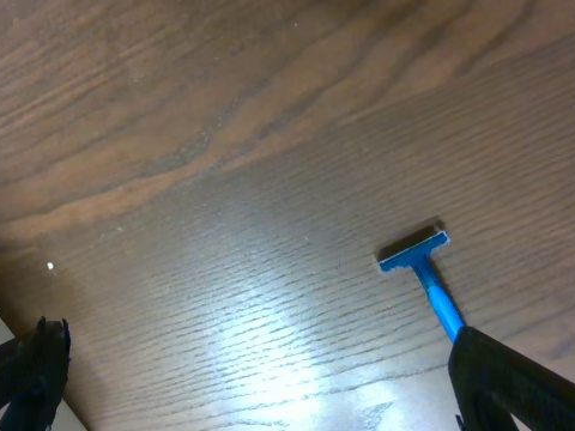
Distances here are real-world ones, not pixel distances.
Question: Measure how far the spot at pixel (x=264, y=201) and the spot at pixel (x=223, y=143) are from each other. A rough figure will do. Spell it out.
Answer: Forty-three millimetres

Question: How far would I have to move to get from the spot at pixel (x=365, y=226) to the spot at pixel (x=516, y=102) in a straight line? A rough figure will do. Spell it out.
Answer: One hundred five millimetres

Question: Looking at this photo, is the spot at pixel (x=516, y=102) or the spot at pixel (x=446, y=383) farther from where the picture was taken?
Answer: The spot at pixel (x=446, y=383)

